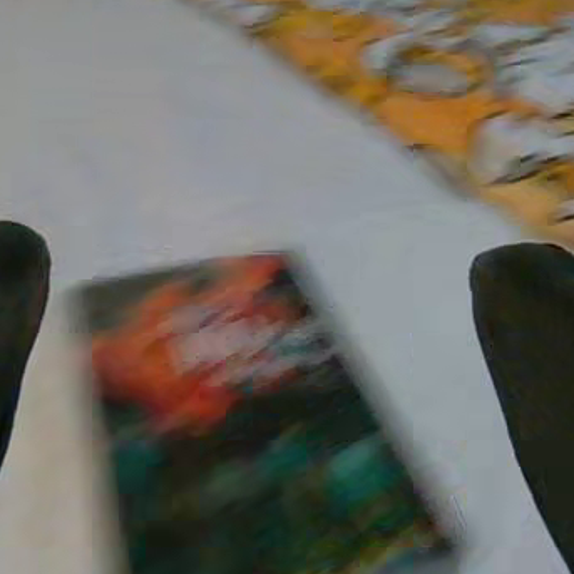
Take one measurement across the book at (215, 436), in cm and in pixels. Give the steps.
Actual size ≈ 13.4 cm
Edge pixels: (109, 456), (370, 407)
Size in the image = sqrt((370 - 109)^2 + (456 - 407)^2) = 266 px
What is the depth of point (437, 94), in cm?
67.9
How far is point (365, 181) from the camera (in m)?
0.55
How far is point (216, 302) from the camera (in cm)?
41.1
